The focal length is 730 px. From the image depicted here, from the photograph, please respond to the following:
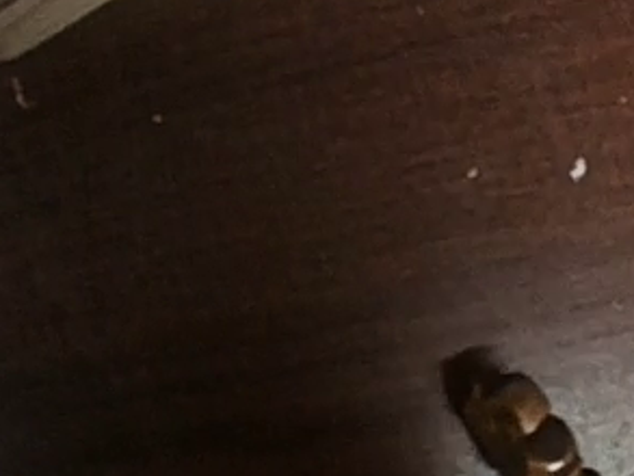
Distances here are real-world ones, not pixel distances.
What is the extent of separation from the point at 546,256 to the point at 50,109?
0.108 metres

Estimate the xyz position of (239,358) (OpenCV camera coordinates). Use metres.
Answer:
(-0.016, 0.024, 0.143)

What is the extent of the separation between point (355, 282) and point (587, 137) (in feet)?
0.195

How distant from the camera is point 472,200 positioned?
0.147 m

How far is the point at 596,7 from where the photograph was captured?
152 mm

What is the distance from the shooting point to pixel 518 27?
0.494ft

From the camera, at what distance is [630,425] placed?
0.478ft

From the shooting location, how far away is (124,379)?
142 mm

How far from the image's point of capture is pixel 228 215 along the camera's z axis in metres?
0.145

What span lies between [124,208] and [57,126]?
0.076ft

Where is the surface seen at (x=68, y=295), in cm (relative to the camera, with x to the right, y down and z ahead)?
(-5.1, 1.1, 14.3)

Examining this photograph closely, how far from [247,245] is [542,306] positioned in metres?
0.062

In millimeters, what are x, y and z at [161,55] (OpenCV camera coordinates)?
(-32, -38, 147)

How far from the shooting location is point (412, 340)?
14.5 cm

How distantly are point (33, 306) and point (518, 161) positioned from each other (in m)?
0.105

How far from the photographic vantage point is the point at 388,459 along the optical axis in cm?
14.3

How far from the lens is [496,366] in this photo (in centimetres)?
14.5

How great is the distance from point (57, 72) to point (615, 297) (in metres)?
0.128
